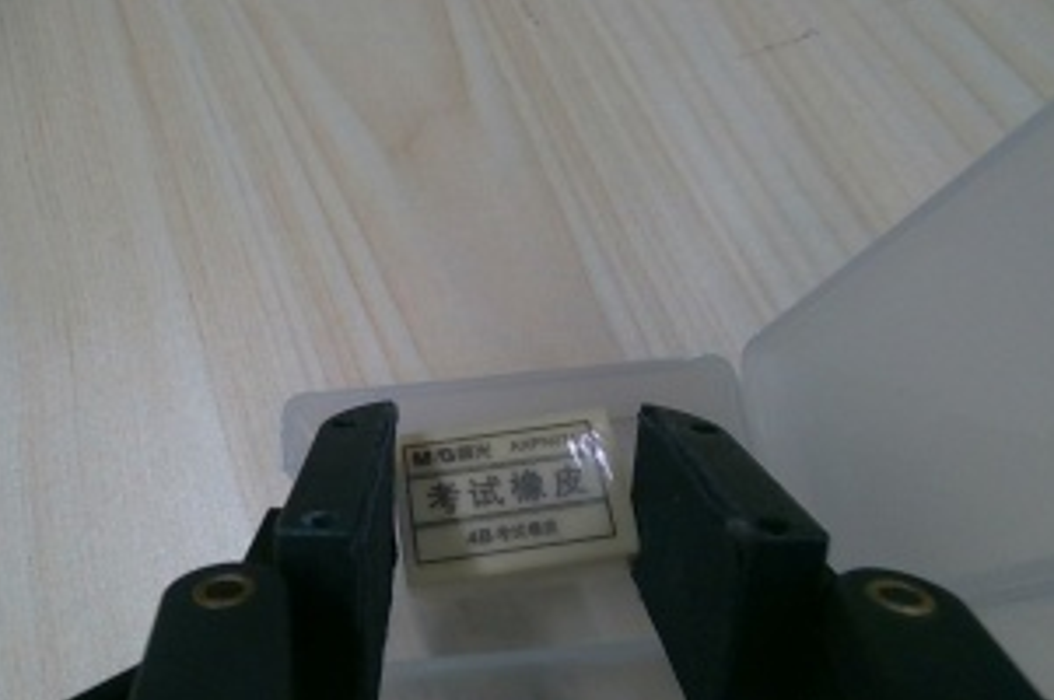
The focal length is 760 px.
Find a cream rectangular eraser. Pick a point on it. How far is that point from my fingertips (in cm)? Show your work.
Where the fingertips would meet: at (500, 453), depth ≈ 11.2 cm
Cream rectangular eraser: at (509, 495), depth ≈ 9.0 cm
Forward = object depth - fingertip depth = 9.0 - 11.2 = -2.2 cm
Right of the fingertips ≈ -0.1 cm
Down from the fingertips ≈ 0.4 cm
Total distance = √(forward² + right² + down²) = √((-2.2)² + (-0.1)² + 0.4²) = 2.2 cm
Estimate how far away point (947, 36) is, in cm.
16.8
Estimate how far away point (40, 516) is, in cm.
13.7
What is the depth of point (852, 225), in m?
0.150
